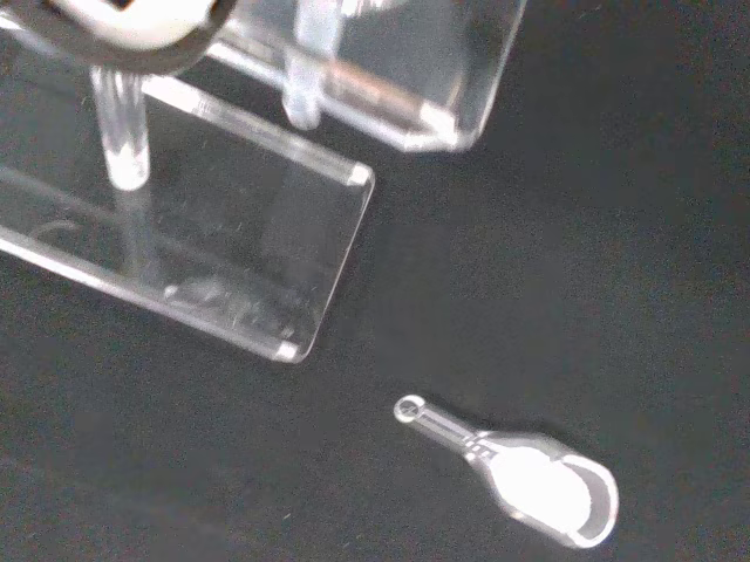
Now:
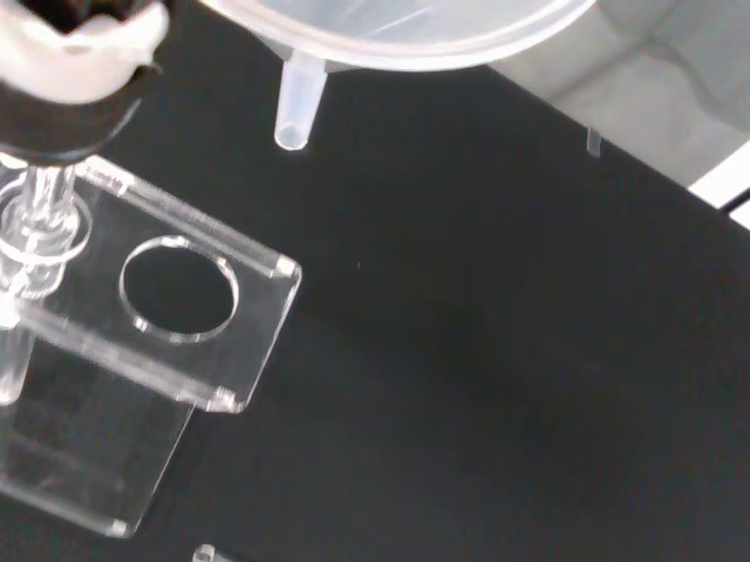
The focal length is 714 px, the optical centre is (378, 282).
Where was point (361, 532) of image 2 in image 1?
[599, 365]
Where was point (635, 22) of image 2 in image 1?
out of view
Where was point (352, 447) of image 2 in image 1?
[583, 255]
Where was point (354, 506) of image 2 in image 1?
[588, 331]
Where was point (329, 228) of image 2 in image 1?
out of view
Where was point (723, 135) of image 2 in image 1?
out of view
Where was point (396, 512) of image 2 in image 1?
[646, 340]
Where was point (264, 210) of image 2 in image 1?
out of view
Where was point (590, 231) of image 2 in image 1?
out of view
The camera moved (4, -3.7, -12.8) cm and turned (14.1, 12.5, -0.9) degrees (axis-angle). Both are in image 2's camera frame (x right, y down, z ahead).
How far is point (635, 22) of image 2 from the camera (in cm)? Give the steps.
Same point in image 1: out of view, so can't triangulate
Estimated depth ≈ 107.6 cm
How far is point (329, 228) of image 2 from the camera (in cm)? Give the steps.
Same point in image 1: out of view, so can't triangulate
Estimated depth ≈ 58.3 cm
